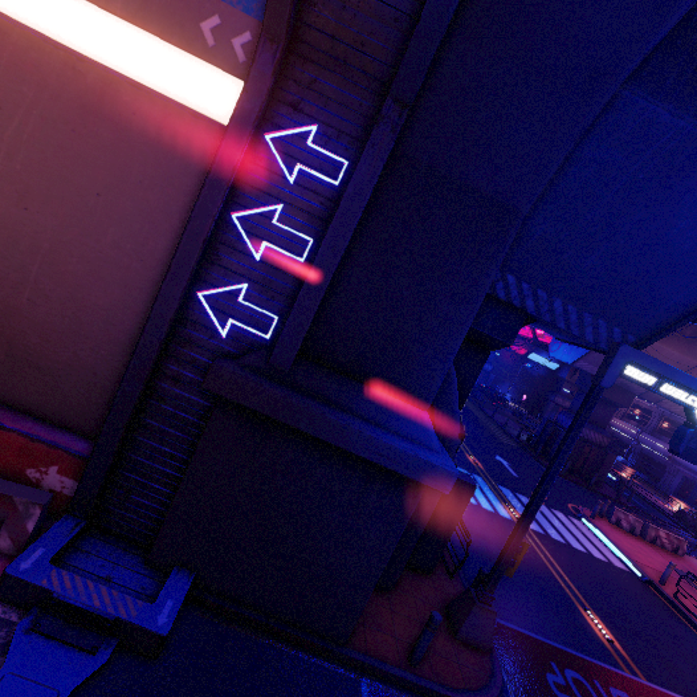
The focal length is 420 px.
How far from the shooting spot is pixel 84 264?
7480mm

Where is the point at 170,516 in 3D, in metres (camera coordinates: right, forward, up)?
(-3.09, 7.47, -2.88)

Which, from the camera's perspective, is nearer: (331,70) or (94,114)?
(331,70)

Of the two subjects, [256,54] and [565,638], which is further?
[565,638]

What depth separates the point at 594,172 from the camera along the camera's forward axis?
7.73 meters

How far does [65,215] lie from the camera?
7.29 meters

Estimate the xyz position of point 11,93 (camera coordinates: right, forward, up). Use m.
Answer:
(-5.68, 6.78, 4.30)

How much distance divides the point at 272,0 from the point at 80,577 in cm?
900

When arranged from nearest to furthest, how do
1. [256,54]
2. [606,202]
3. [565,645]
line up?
[256,54]
[606,202]
[565,645]

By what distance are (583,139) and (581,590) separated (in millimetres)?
14813

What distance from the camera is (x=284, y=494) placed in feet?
24.5

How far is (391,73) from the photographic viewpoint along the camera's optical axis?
6.34 metres

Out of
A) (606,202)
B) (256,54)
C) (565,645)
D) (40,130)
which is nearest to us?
(256,54)

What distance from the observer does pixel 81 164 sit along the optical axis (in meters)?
7.15

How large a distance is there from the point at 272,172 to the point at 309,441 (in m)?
4.57

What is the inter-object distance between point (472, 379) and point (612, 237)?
4702 millimetres

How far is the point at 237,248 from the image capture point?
7.07 m

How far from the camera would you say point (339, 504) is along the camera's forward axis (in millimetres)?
7539

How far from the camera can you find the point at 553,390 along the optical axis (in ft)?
203

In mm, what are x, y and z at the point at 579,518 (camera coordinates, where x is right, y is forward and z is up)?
(12201, 23227, -8928)

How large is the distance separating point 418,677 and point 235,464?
523 cm

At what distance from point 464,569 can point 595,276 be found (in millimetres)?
9063
